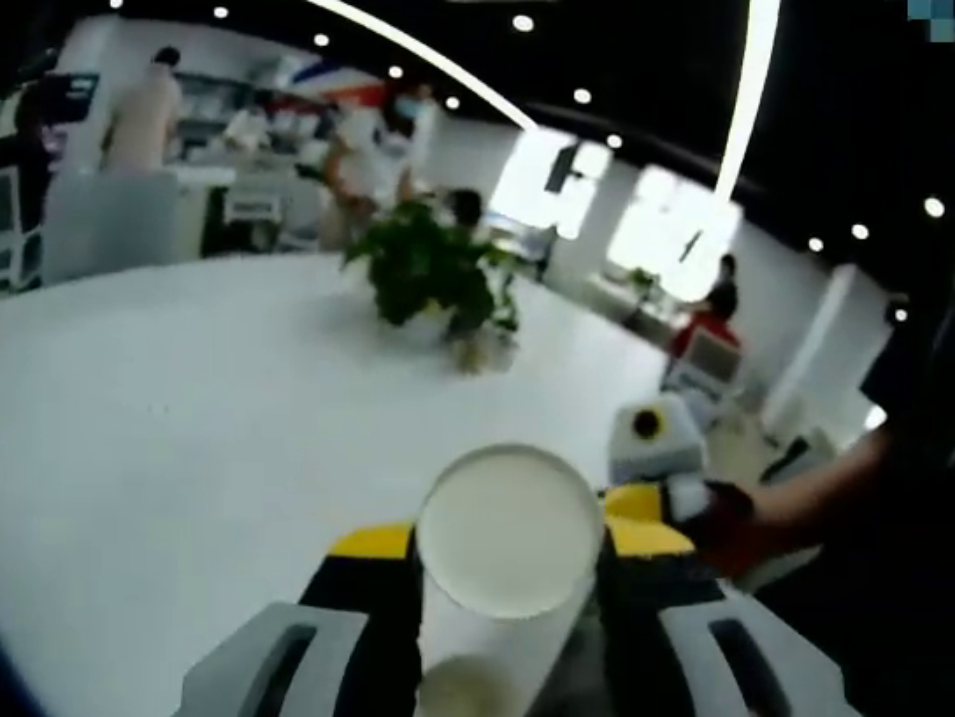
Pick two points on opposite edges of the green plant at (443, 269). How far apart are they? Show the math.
Actual size ~ 21.5 cm
Edges: (415, 316), (467, 230)
Size in the image = sqrt((467 - 415)**2 + (316 - 230)**2) = 100 px
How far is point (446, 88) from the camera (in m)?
4.97
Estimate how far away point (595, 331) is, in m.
1.62
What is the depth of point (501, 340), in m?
0.85
